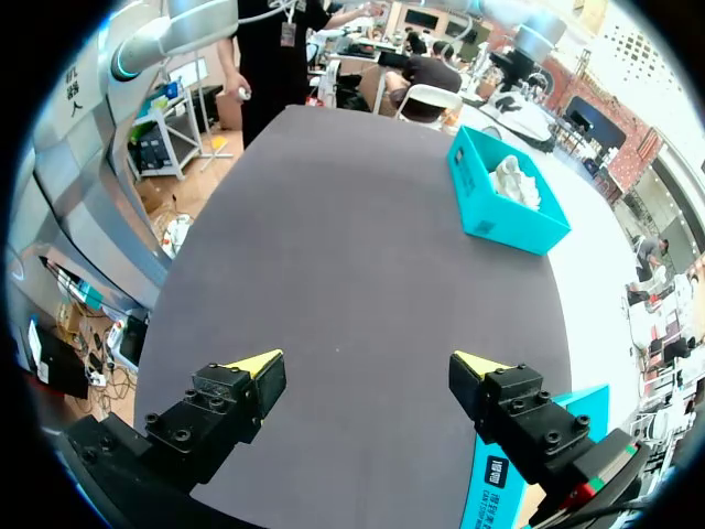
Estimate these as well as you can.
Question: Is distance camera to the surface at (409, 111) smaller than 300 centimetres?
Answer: yes

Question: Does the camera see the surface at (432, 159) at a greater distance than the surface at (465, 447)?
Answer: yes

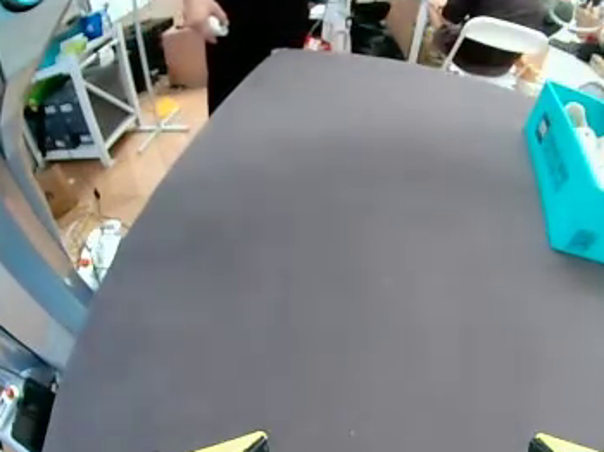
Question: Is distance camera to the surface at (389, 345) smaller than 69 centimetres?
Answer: yes

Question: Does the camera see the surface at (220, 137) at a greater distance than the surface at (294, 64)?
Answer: no

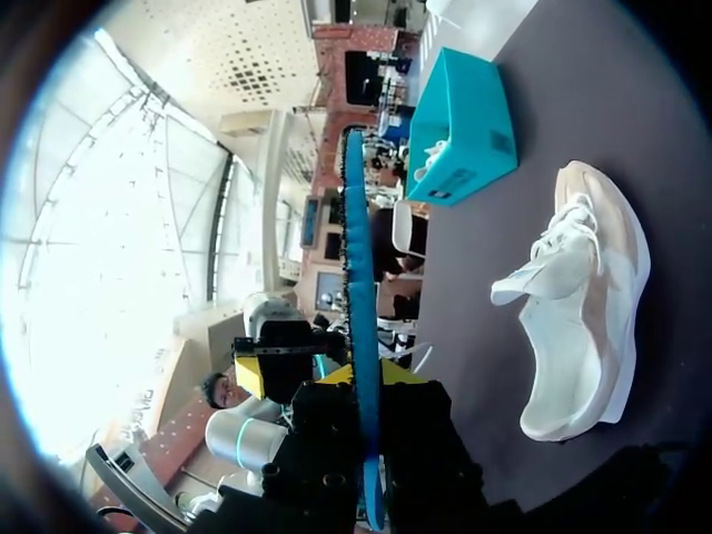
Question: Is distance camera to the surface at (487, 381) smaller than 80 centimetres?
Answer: yes

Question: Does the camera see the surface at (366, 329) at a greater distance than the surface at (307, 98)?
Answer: no

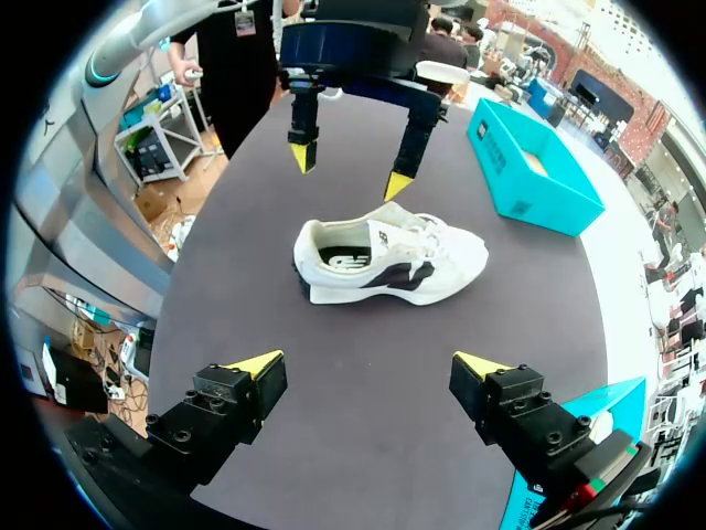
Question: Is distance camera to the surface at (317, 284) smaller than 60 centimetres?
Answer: yes

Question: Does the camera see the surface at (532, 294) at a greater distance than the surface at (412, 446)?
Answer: yes

